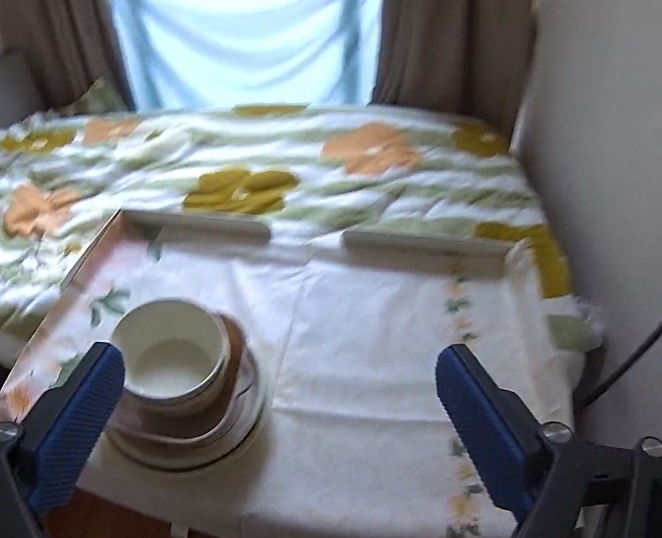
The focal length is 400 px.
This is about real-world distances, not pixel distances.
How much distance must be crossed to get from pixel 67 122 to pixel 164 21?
581 millimetres

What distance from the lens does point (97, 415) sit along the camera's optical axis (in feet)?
0.301

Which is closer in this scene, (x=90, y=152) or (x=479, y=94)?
(x=90, y=152)

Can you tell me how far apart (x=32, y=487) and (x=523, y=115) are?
4.965 feet

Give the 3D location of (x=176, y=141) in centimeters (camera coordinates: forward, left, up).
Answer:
(110.8, 46.8, 38.9)

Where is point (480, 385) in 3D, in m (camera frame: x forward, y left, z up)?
(0.098, -0.040, -0.031)

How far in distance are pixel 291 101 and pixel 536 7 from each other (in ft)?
3.435

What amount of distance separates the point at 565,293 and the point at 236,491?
702mm

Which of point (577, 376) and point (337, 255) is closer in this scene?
point (337, 255)

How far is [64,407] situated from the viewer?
77 mm

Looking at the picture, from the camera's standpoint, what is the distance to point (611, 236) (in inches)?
29.96

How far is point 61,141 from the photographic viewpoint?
109.8 cm

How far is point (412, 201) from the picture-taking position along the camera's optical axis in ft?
3.158

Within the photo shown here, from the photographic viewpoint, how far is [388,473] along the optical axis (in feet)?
1.147

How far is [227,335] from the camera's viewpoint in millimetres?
347

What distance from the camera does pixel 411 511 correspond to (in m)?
0.320

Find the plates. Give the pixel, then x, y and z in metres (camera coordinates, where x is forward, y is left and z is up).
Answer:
[238, 434], at (0.329, 0.079, -0.151)

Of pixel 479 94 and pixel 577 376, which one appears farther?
pixel 479 94
